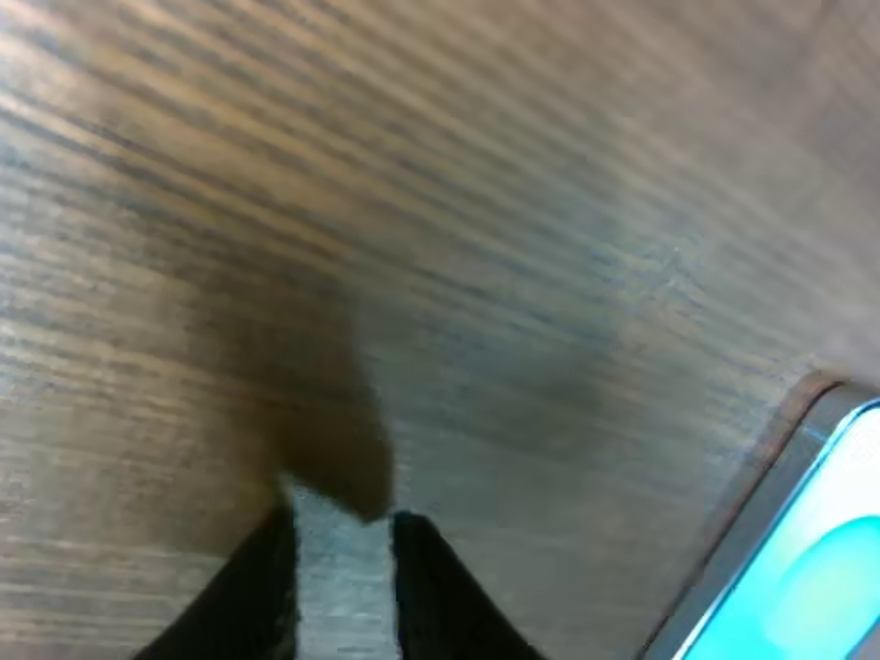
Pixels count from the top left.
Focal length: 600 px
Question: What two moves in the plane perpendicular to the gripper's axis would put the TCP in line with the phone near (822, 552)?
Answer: right 11.2 cm, down 3.6 cm

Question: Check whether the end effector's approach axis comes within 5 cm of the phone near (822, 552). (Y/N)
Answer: N

